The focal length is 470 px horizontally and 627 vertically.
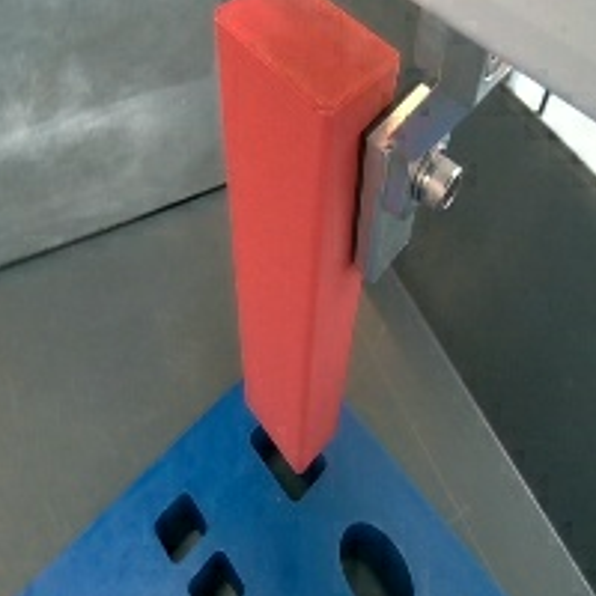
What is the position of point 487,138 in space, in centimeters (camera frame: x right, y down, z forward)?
(13.5, -8.5, 32.6)

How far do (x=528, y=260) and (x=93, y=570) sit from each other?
0.301 m

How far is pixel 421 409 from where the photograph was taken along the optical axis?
0.359 metres

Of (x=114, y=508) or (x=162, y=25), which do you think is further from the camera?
(x=162, y=25)

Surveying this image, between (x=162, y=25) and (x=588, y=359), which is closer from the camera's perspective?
(x=588, y=359)

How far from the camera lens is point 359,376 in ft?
1.211

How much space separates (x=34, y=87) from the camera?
1.304 feet

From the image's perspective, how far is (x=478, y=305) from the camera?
35.2 centimetres

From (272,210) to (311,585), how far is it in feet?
0.577

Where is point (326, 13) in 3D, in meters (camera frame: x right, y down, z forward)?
(0.007, -0.054, 0.116)

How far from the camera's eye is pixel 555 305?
302 millimetres

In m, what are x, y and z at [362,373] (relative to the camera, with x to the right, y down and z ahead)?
(0.051, 0.045, 0.371)

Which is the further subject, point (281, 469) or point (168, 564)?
point (281, 469)

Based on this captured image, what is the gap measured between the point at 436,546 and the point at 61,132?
15.20 inches

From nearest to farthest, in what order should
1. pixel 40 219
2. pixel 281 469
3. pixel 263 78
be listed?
pixel 263 78
pixel 281 469
pixel 40 219

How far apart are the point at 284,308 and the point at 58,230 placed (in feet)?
1.077

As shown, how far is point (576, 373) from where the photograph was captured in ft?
0.968

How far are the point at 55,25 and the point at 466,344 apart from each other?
0.404 metres

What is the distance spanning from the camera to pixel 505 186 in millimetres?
320

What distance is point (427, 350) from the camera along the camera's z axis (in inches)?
15.15

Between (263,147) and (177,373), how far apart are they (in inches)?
10.35

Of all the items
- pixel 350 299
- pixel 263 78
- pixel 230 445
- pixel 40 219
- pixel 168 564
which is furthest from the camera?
pixel 40 219

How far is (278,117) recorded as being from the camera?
114 mm
